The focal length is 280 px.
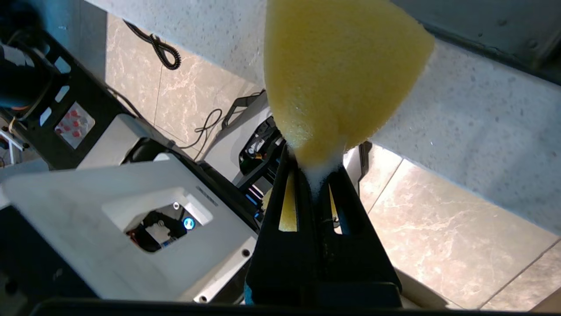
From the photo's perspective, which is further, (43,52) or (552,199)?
(43,52)

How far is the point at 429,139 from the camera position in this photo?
0.778 ft

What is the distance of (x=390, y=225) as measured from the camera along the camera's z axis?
1242 millimetres

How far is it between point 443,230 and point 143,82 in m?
1.775

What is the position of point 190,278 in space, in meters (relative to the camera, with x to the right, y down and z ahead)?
(-0.079, 0.102, 0.241)

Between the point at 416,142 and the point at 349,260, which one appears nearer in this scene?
the point at 349,260

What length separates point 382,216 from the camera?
4.080 feet

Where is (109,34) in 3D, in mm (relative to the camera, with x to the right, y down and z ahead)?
(-1040, -755, 1660)

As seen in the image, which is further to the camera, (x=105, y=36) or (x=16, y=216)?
(x=105, y=36)

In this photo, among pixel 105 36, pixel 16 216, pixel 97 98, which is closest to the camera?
pixel 16 216

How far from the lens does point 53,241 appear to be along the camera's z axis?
178 mm

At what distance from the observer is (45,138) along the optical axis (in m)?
0.454

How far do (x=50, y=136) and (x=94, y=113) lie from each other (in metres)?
0.094

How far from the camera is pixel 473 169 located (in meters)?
0.231

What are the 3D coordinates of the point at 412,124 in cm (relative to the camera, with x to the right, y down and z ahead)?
(11.3, -3.0, 23.9)

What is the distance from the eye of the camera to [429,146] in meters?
0.239

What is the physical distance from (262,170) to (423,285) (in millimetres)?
920

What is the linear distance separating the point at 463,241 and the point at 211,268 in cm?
119.7

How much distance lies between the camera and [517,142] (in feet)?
0.697

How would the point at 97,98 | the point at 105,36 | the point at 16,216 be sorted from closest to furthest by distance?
the point at 16,216
the point at 97,98
the point at 105,36

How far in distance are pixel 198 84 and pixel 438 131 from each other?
145.4 centimetres

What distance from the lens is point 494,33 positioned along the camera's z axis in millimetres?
350

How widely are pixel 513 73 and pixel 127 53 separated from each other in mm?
1921
